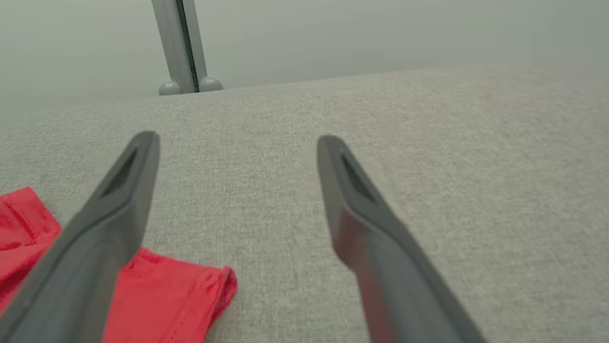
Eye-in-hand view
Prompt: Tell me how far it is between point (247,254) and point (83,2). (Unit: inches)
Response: 21.2 in

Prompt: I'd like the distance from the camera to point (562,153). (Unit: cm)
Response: It's about 27.3 cm away.

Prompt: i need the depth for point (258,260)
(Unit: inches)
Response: The camera is 8.2 in from point (258,260).

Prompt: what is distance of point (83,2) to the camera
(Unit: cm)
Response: 53.8 cm from the camera.

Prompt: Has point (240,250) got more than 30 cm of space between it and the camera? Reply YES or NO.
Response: NO

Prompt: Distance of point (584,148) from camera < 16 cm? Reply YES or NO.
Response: NO

